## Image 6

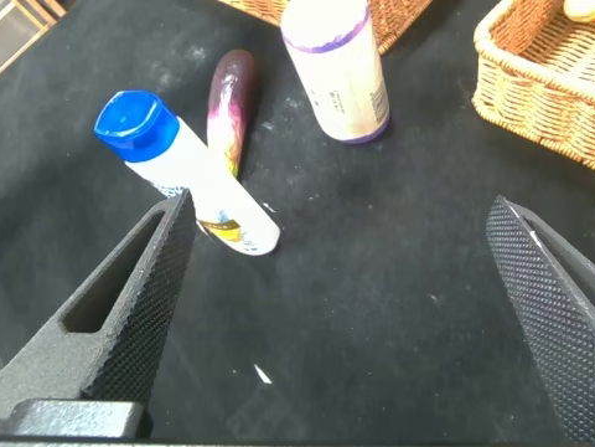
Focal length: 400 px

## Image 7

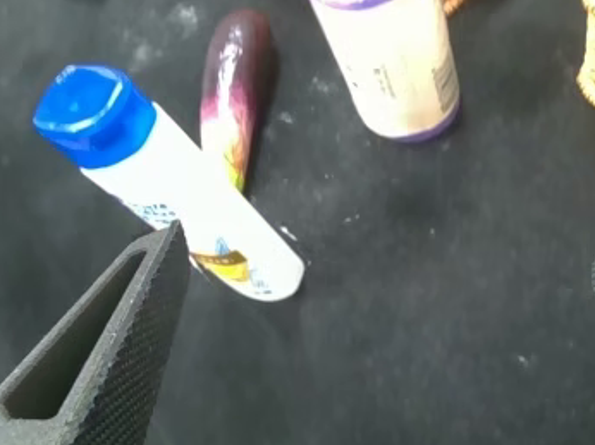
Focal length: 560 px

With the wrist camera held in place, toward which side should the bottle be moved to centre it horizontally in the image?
right
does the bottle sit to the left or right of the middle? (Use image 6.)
left
